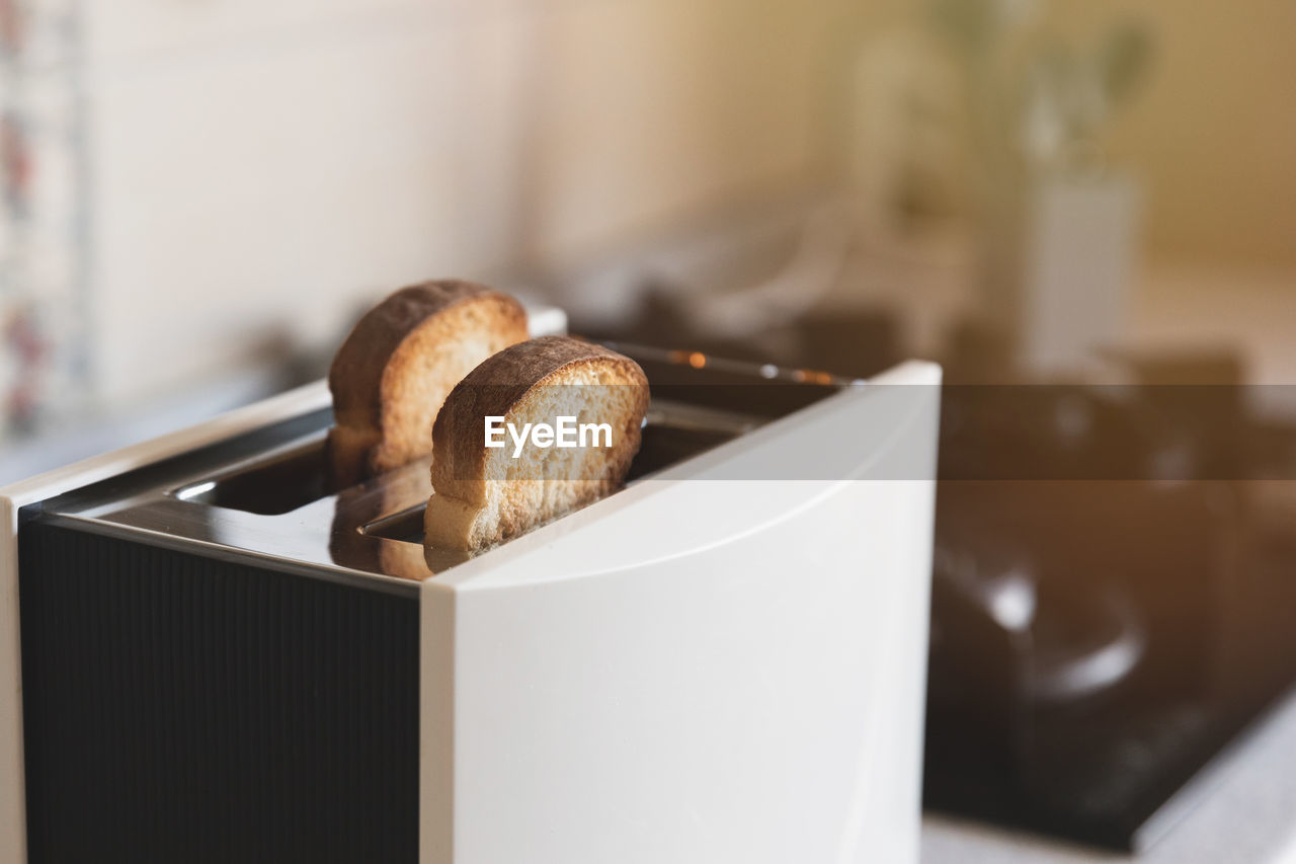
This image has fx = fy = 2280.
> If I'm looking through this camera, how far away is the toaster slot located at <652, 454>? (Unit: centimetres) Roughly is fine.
76
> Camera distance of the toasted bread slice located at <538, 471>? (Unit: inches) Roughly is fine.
27
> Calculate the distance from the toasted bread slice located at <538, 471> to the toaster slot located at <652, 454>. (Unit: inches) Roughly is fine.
4
